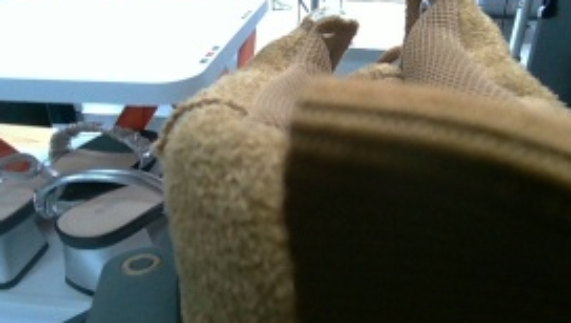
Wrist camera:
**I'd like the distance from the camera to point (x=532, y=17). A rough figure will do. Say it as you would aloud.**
one thousand six hundred fifty-two millimetres

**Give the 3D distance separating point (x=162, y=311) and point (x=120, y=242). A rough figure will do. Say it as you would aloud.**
two hundred fifty-seven millimetres

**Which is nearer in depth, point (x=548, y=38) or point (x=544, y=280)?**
point (x=544, y=280)

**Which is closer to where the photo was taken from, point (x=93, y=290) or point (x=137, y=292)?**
point (x=137, y=292)

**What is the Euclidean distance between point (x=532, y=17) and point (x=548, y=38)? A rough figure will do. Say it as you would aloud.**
one hundred five millimetres

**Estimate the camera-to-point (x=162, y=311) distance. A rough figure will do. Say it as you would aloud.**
seventy-one millimetres

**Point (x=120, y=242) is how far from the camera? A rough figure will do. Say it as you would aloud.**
three hundred nine millimetres

